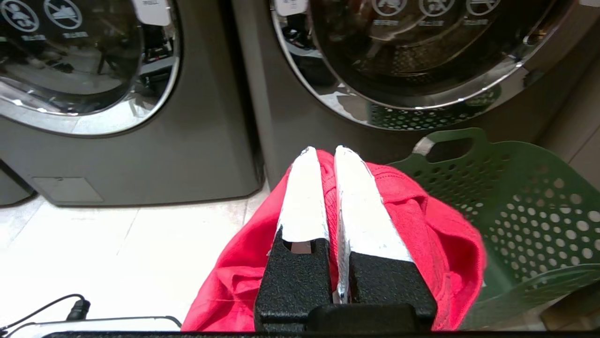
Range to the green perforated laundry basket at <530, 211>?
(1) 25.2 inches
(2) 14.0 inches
(1)
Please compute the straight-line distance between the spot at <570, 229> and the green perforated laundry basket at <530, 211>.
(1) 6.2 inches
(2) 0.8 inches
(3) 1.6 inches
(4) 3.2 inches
(4)
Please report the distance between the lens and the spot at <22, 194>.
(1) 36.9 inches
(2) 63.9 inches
(1)
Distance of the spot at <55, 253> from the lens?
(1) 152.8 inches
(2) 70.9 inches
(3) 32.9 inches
(3)
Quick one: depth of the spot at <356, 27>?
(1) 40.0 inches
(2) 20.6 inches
(2)
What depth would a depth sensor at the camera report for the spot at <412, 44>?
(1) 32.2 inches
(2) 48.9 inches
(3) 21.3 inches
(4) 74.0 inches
(3)
